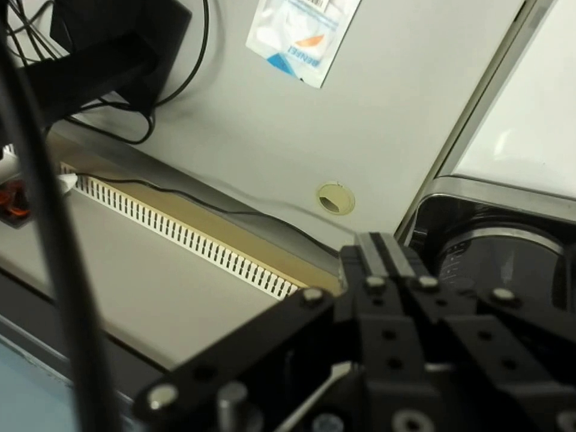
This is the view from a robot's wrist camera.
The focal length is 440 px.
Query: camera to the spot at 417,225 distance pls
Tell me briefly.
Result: Close to 20.4 in.
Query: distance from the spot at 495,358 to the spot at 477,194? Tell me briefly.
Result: Somewhere around 16.2 in.
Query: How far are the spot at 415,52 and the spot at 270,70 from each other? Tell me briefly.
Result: I'd say 9.2 in.
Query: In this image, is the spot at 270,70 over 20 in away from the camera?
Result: Yes.
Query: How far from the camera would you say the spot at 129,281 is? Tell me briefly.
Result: 29.4 in from the camera.
